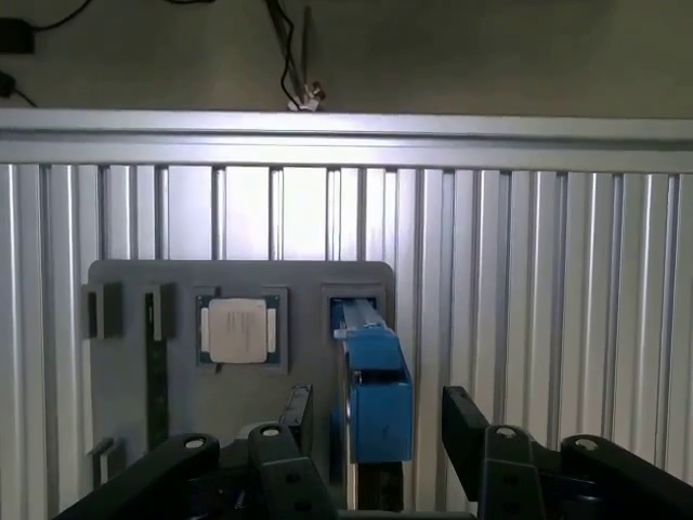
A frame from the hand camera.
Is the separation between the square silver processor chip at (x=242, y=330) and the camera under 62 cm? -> yes
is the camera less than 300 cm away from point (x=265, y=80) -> yes
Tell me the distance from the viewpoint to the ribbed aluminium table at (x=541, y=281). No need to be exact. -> about 30 cm
